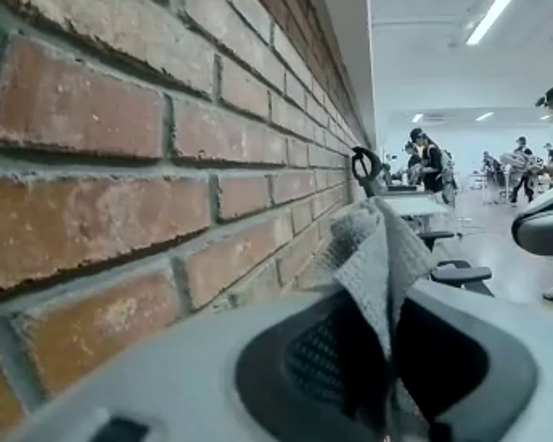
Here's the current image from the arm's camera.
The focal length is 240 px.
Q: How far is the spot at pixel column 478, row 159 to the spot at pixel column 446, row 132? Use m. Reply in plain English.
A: Measured in 3D, the distance from the spot at pixel column 478, row 159 to the spot at pixel column 446, row 132 is 0.84 m.
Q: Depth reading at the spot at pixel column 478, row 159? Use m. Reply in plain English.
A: Relative to the camera, the spot at pixel column 478, row 159 sits at a depth of 3.31 m.
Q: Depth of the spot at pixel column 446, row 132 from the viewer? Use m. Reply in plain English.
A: The picture puts the spot at pixel column 446, row 132 at a depth of 3.44 m.
